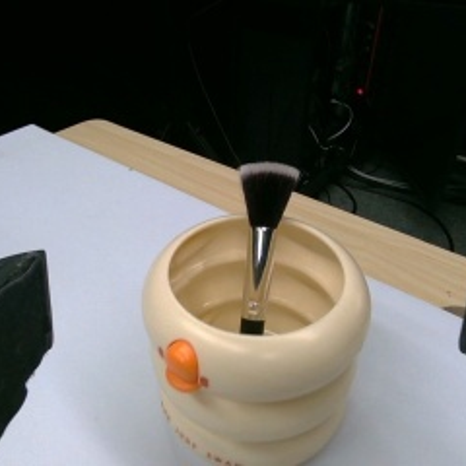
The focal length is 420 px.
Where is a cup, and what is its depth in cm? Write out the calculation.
Position in the image: (255, 389)
Edge pixels: (150, 340), (364, 340)
Apparent size = 364 - 150 = 214 px
Physical size ≈ 8.8 cm
Depth = focal length * physical size / apparent size = 420 * 8.8 / 214 = 17.3 cm
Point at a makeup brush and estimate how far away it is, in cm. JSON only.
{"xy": [268, 177], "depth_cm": 20.1}
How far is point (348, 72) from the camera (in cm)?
154.6
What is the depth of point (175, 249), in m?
0.201
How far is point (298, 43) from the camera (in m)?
1.195
